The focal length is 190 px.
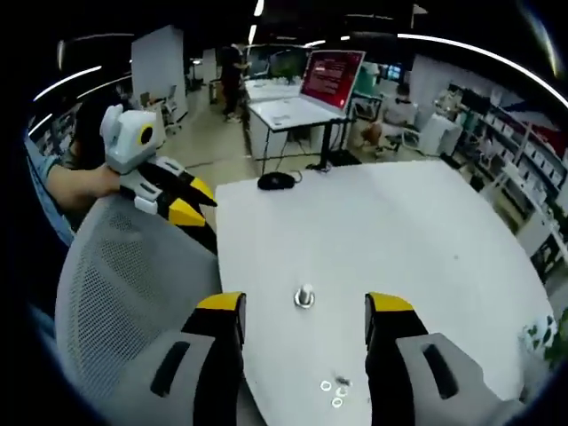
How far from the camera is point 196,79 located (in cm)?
380.1

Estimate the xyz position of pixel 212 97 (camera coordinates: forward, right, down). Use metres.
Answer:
(4.363, -2.418, -3.413)

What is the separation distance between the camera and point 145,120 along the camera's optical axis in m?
0.16

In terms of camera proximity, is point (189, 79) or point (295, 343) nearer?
point (295, 343)

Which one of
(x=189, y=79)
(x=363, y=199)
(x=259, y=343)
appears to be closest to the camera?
(x=259, y=343)

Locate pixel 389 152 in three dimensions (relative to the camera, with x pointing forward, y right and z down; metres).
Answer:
(2.569, 1.472, -0.956)

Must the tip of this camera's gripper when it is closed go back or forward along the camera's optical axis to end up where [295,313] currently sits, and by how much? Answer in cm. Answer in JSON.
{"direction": "forward", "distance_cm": 18.6}

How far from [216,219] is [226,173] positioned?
6.207 ft

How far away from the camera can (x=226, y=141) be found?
290.9 centimetres

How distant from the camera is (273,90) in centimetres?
213.6

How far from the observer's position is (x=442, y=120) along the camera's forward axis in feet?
7.47

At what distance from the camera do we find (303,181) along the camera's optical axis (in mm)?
609

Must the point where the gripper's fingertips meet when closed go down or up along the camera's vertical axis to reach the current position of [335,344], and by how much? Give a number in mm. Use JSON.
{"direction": "down", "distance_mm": 178}

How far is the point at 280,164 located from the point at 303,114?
1532 millimetres

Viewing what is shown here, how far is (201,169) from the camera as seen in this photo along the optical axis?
2.27 meters

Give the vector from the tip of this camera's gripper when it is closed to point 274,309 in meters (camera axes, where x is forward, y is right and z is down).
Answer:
(0.191, -0.049, 0.125)

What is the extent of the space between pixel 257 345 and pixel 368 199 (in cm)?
49.8

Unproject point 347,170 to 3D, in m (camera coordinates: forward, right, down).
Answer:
(0.670, 0.196, -0.158)

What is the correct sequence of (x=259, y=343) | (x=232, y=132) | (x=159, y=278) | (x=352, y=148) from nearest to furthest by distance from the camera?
1. (x=159, y=278)
2. (x=259, y=343)
3. (x=352, y=148)
4. (x=232, y=132)

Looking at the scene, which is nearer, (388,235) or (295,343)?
(295,343)

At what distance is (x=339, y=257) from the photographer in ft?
1.33

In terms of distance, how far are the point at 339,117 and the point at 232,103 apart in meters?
4.07

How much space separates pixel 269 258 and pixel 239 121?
4.14m

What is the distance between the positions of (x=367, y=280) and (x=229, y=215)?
382mm

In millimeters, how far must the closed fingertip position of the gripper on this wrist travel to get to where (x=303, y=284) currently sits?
247

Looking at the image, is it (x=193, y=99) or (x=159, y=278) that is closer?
(x=159, y=278)

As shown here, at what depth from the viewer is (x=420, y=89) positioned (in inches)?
120.35
